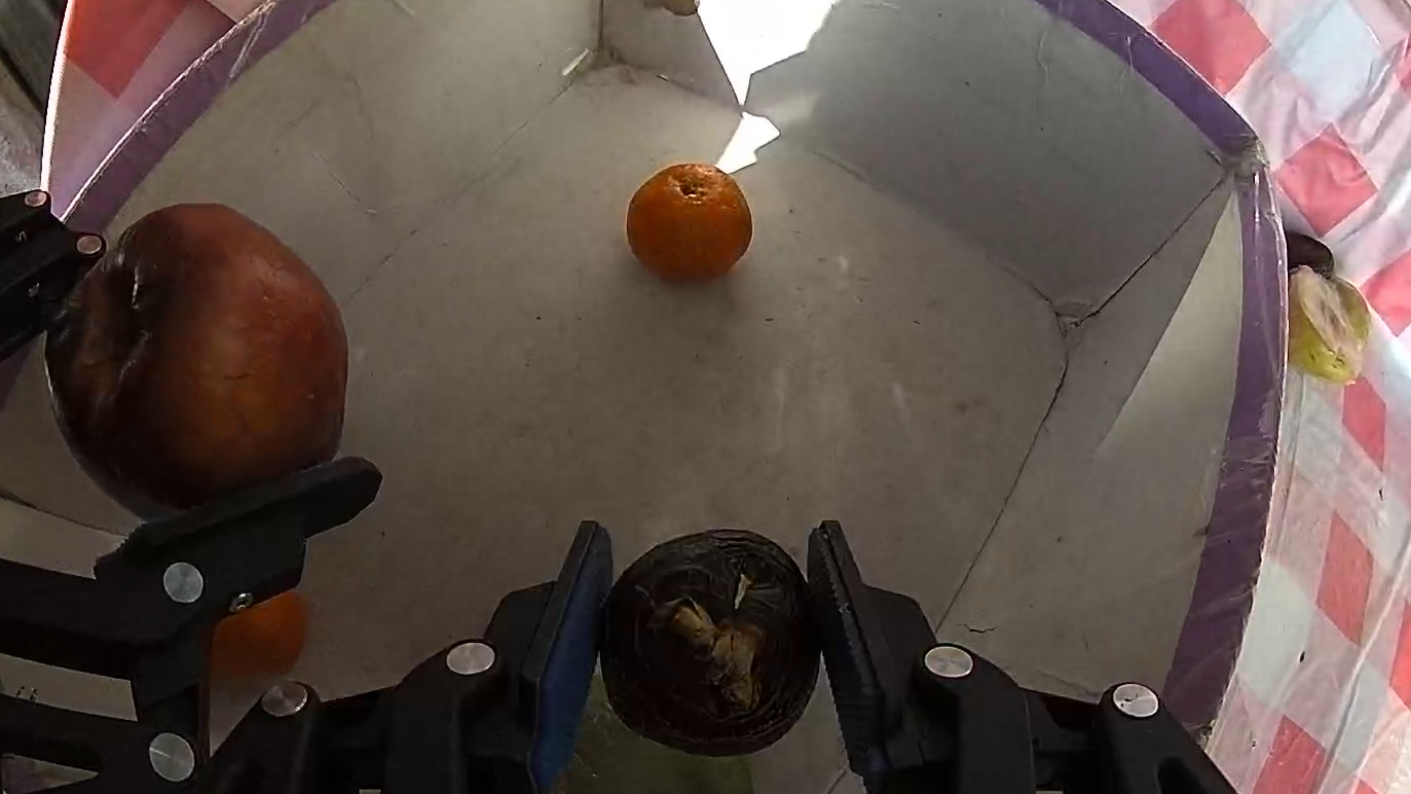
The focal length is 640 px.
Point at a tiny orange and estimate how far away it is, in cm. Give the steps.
Location: (685, 215)
Edge pixels: (626, 222), (751, 222)
Size in pixels = 751 - 626 = 125 px
Physical size ≈ 4.2 cm
Depth = focal length · physical size / size in pixels = 640 · 4.2 / 125 = 21.5 cm
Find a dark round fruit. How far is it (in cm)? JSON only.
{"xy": [708, 624], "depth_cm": 9.6}
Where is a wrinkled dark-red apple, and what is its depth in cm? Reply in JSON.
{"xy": [194, 359], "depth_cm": 7.7}
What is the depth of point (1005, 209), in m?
0.207
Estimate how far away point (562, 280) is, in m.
0.222
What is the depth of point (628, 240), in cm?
21.6
